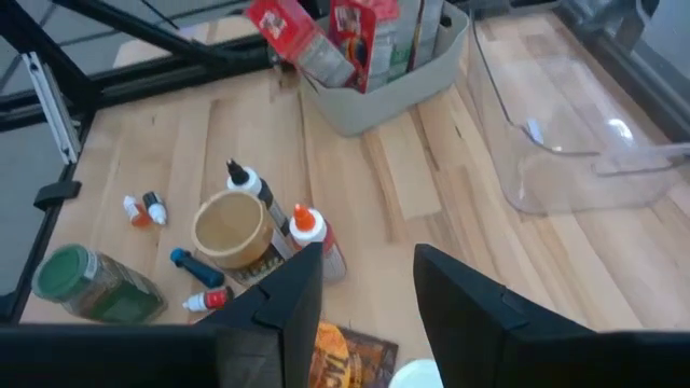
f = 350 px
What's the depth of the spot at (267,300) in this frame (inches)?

2.7 in

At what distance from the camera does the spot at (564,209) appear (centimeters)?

34.2 cm

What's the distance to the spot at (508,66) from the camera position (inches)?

18.4 in

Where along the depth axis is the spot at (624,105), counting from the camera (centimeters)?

40.2 cm

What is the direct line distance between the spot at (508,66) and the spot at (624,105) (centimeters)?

14.1 cm

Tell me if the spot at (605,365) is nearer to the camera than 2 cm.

no

